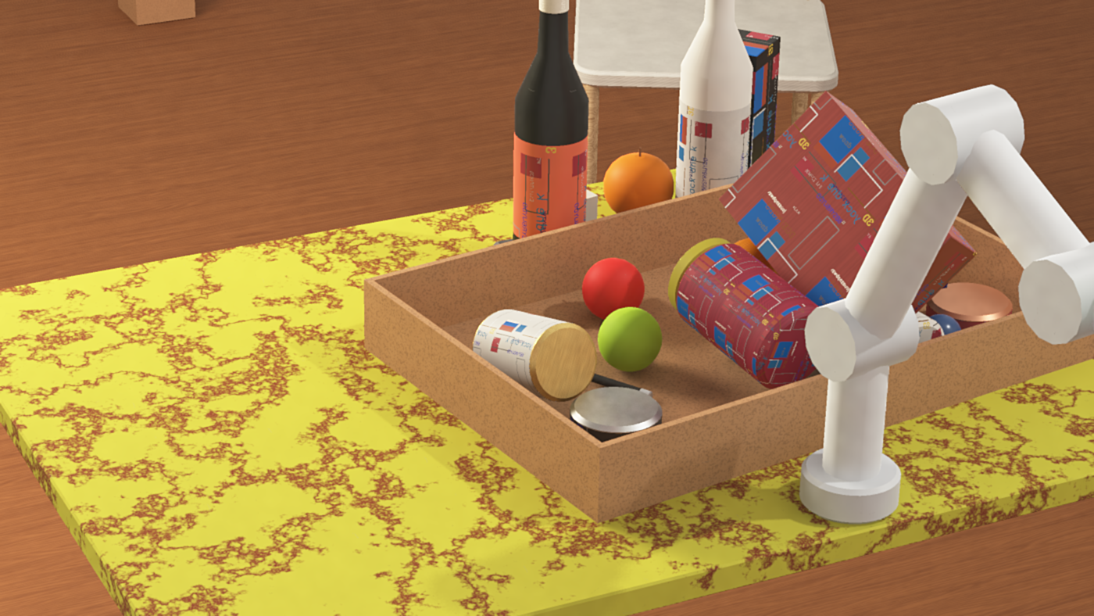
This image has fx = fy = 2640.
Q1. What depth would a depth sensor at the camera report for the can at [538, 352]? (in metres)
A1. about 2.42 metres

Q2. What is the depth value of the bottle at [550, 134]? (in metres)
A2. about 2.67 metres

Q3. Estimate the camera's range to the spot at [337, 226]. (in metres)
A3. about 4.89 metres

